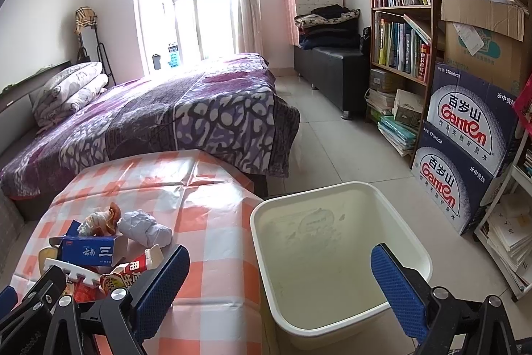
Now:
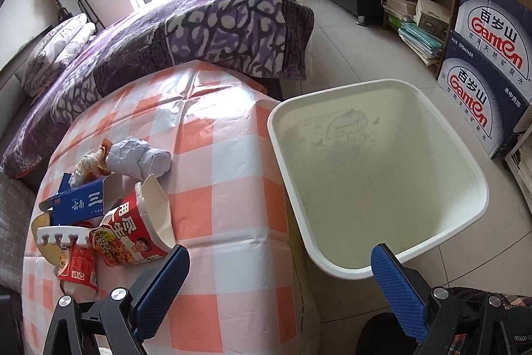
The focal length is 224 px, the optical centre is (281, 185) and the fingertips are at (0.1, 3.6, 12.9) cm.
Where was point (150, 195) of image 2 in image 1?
[156, 260]
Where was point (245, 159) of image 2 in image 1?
[231, 245]
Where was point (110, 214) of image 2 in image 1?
[122, 267]
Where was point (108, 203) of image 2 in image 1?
[115, 258]
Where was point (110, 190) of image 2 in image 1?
[118, 248]
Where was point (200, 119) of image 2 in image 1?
[197, 207]
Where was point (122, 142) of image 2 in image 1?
[133, 213]
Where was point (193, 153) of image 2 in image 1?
[190, 234]
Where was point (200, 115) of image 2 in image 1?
[197, 203]
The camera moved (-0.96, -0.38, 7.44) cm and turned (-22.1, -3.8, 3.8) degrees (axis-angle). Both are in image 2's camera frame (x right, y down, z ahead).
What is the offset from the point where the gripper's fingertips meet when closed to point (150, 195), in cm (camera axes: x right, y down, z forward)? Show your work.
Match in image 1: (156, 260)
Lens distortion: too large to triangulate
Depth ≈ 18.9 cm
Right of the camera ≈ -12.6 cm
Down from the camera ≈ 1.0 cm
Offset = (right, down, depth) - fingertips = (-12.6, 1.0, 18.9) - (0.1, 3.6, 12.9) = (-12.7, -2.6, 6.0) cm
Would the fingertips close on that exact spot? no
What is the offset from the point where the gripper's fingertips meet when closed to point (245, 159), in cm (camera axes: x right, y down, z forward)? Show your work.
Match in image 1: (231, 245)
Lens distortion: small
With the camera's turn undone = (231, 245) rotated by (22.1, 3.8, -3.8) degrees = (249, 159)
Disparity in x = 249 - 245 = 4 px, too small to triangulate
Depth ≈ 23.7 cm
Right of the camera = (x - centre x) * depth / focal length = (245 - 281) * 23.7 / 224 = -3.8 cm
Down from the camera = (y - centre y) * depth / focal length = (159 - 185) * 23.7 / 224 = -2.8 cm
Offset = (right, down, depth) - fingertips = (-3.8, -2.8, 23.7) - (0.1, 3.6, 12.9) = (-3.9, -6.4, 10.8) cm
Would the fingertips close on that exact spot? no
